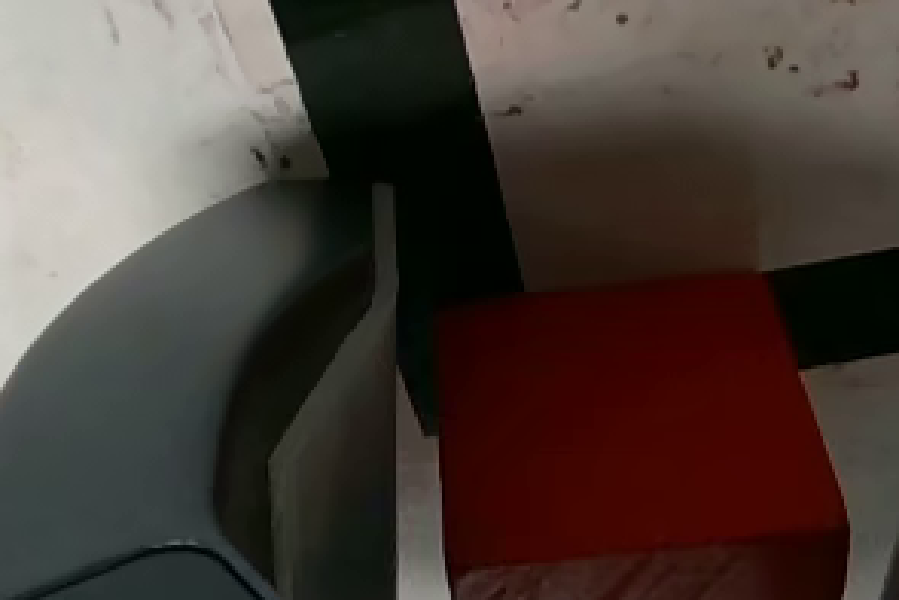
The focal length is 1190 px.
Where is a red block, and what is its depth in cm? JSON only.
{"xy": [641, 494], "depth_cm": 11.8}
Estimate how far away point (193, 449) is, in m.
0.08
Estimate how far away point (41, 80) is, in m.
0.13
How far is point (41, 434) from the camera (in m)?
0.09
